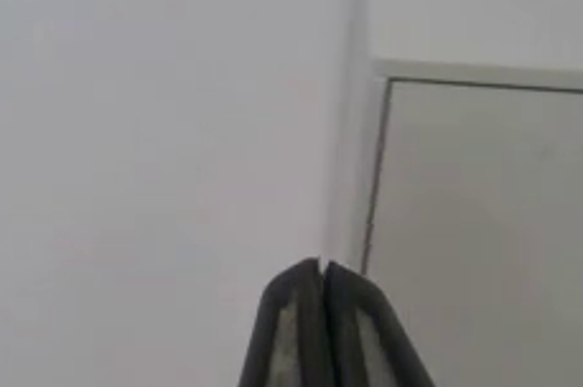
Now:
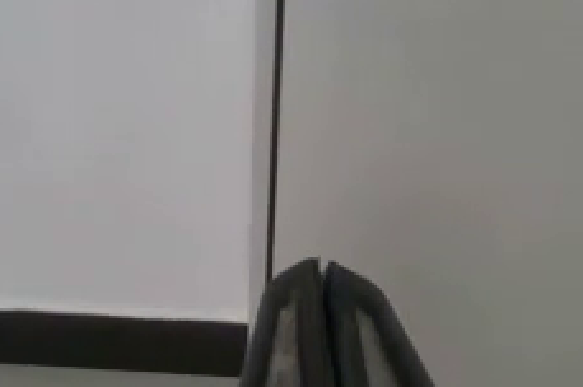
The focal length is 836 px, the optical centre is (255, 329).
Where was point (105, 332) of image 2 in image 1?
out of view
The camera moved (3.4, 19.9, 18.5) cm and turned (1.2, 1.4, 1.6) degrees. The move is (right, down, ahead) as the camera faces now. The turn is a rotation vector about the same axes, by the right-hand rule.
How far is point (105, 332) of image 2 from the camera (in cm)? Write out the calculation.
Match in image 1: out of view, so can't triangulate
Estimated depth ≈ 76.0 cm
